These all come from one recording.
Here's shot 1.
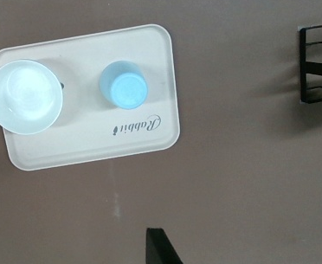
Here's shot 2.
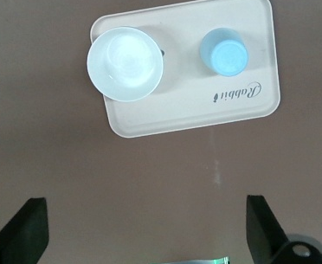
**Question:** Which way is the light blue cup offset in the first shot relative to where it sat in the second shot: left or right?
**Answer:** Left

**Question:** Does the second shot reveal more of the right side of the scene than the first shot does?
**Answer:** No

